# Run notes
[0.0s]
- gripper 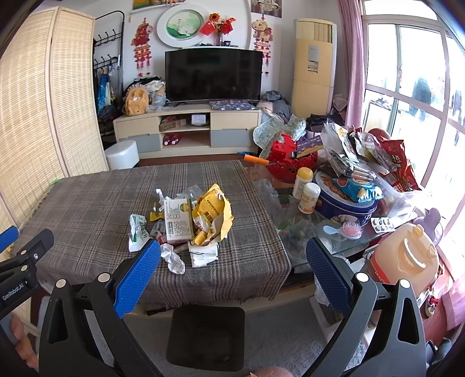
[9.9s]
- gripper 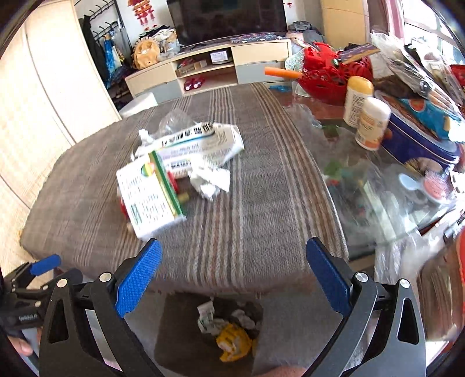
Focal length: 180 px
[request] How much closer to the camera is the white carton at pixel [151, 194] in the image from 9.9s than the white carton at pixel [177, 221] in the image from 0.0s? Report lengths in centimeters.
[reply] 17.5 centimetres
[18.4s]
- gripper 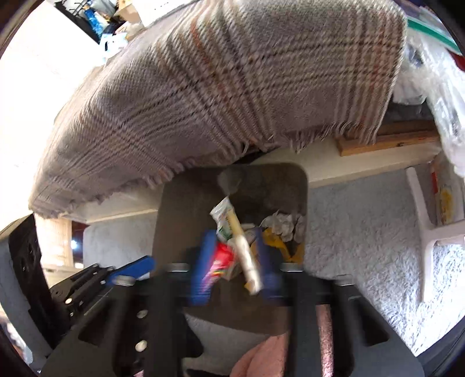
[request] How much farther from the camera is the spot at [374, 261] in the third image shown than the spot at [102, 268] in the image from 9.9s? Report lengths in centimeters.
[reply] 9.2 centimetres
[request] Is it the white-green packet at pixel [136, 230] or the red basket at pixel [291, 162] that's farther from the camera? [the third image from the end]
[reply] the red basket
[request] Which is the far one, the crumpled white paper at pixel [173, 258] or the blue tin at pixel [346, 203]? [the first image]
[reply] the blue tin
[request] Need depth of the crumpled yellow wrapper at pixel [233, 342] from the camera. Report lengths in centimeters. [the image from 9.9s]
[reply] approximately 32.7 centimetres
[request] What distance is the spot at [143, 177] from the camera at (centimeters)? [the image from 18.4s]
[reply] approximately 22.6 centimetres
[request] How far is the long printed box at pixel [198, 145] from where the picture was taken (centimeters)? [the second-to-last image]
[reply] approximately 25.6 centimetres
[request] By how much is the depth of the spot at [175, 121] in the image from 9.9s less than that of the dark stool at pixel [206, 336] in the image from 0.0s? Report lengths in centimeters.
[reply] 6.9 centimetres
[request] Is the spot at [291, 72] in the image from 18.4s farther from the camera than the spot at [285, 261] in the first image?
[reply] no
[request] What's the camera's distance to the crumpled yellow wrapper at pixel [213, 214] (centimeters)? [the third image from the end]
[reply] approximately 35.5 centimetres
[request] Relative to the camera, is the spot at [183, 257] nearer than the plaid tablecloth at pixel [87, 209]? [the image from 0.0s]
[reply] yes
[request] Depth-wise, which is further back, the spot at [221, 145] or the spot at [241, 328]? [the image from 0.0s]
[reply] the spot at [221, 145]
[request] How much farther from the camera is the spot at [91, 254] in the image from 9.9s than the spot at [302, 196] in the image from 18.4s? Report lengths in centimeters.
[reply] 3.3 centimetres
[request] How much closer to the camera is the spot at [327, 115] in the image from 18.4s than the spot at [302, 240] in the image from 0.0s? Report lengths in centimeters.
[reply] 29.5 centimetres
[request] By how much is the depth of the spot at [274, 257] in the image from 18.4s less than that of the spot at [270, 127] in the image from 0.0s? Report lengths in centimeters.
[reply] 165.1 centimetres
